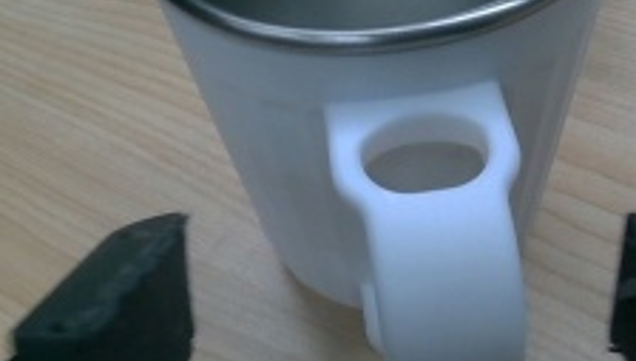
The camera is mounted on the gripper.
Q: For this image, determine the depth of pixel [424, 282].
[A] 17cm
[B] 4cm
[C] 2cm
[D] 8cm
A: [D] 8cm
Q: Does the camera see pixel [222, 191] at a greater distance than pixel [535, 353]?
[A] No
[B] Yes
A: [B] Yes
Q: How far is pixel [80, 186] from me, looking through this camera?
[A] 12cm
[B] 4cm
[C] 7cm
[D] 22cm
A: [D] 22cm
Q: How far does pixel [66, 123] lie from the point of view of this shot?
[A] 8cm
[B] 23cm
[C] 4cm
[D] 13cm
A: [B] 23cm
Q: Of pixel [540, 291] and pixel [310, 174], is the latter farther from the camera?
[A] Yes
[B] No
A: [B] No
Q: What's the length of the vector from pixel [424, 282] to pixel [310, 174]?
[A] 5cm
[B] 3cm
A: [A] 5cm
